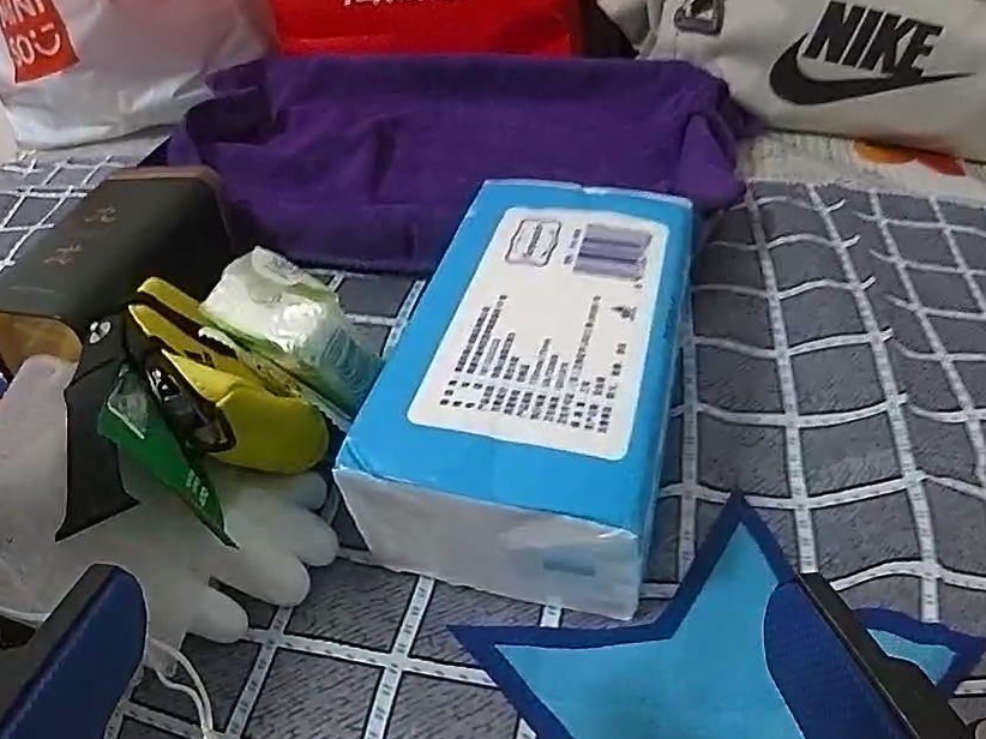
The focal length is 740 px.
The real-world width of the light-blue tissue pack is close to 8.8 cm.
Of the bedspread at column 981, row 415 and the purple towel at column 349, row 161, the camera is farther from the purple towel.
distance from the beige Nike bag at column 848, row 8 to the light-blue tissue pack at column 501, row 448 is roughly 38.0 cm
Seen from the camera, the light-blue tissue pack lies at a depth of 20.4 cm.
